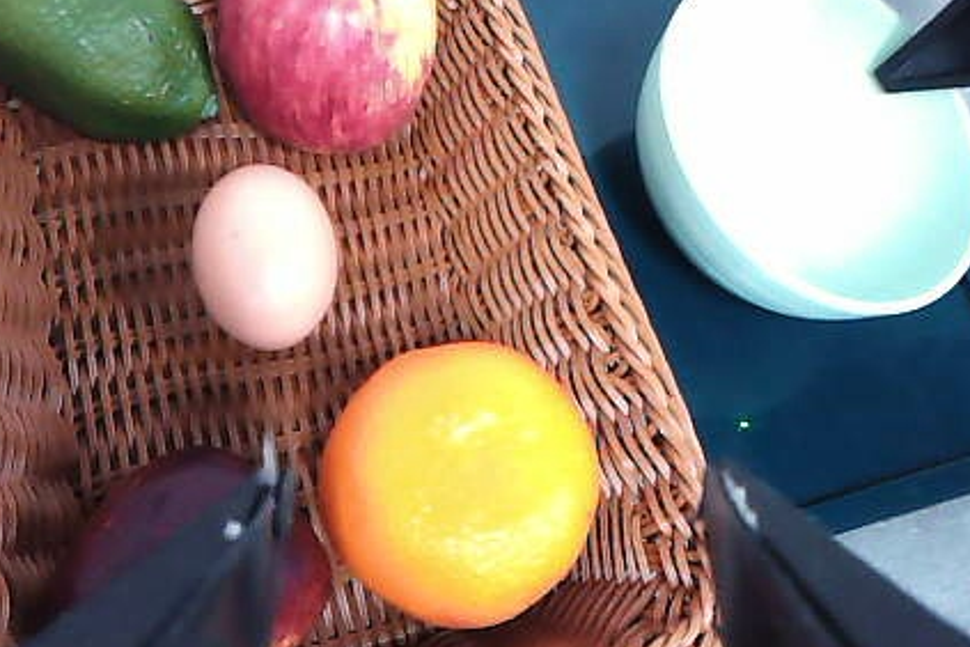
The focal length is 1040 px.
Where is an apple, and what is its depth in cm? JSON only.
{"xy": [324, 33], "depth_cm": 31.3}
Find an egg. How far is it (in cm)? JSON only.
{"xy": [262, 258], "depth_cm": 30.4}
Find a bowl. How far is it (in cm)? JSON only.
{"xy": [810, 134], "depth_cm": 43.1}
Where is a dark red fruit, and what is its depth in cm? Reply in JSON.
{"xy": [143, 515], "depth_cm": 25.0}
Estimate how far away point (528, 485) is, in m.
0.273
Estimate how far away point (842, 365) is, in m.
0.401
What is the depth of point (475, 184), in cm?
36.0
